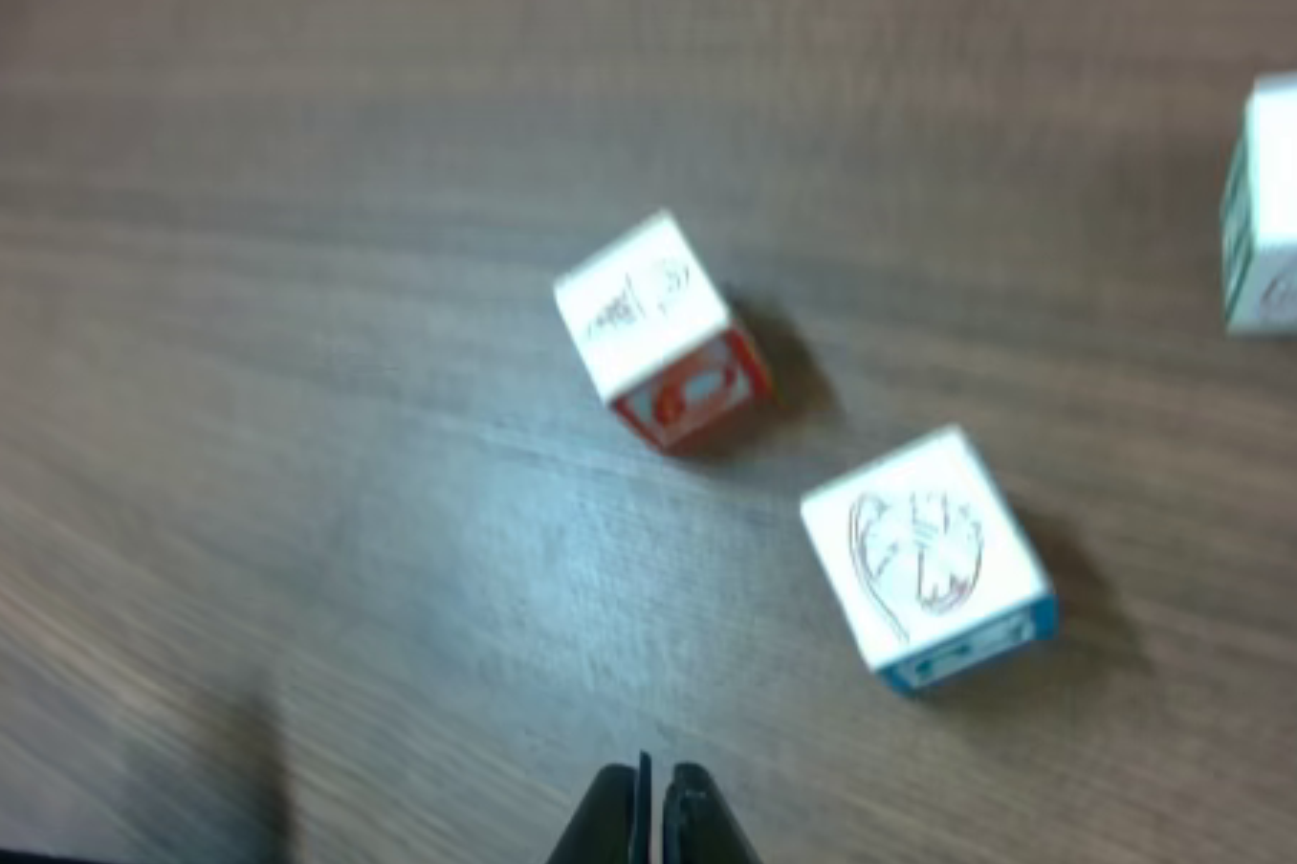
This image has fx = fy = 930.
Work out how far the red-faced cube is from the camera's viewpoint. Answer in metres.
0.176 metres
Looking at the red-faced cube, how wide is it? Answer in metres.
0.028 metres
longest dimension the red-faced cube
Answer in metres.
0.042 metres
